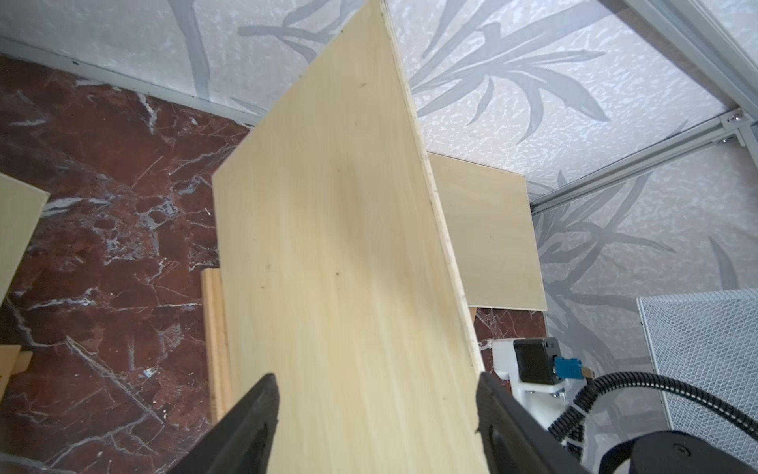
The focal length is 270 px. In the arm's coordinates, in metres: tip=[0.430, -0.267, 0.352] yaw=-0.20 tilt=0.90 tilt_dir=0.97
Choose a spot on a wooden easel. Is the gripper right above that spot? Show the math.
Wooden easel: pixel (216, 328)
Where the gripper would land: (301, 357)
Error right in the image ≈ -0.075 m
Error up in the image ≈ 0.024 m
Image right, in the arm's axes = (cos(yaw), sin(yaw)) = (cos(-0.20), sin(-0.20)) = (0.980, -0.199)
Image up, in the arm's axes = (-sin(yaw), cos(yaw)) = (0.199, 0.980)
Move = error right × image right + error up × image up = -0.075 × (0.980, -0.199) + 0.024 × (0.199, 0.980) = (-0.069, 0.038) m
Goal = tip + move = (0.430, -0.267) + (-0.069, 0.038) = (0.361, -0.229) m
Distance to move = √((-0.069)² + 0.038²) = 0.079 m
Lined up (within 0.02 m)? 0.079 ≥ 0.02, so no
